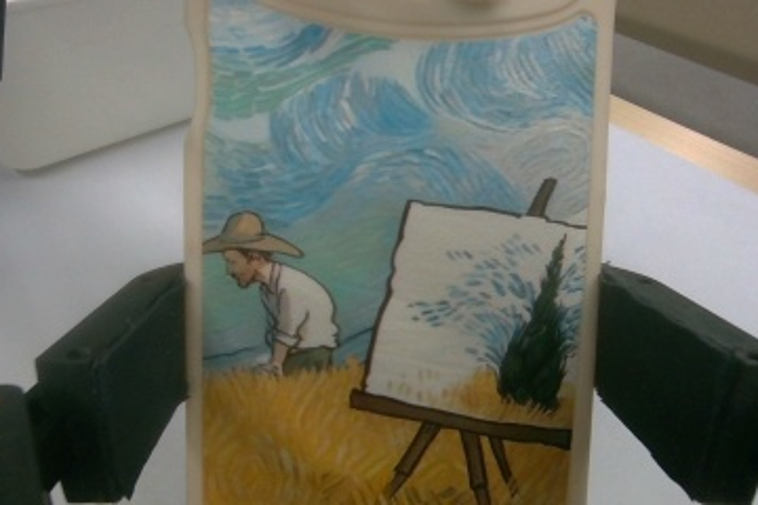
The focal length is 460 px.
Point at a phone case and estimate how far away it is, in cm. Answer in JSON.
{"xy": [399, 142], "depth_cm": 7.5}
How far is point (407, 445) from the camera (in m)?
0.077
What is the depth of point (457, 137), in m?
0.075
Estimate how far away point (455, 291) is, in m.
0.075
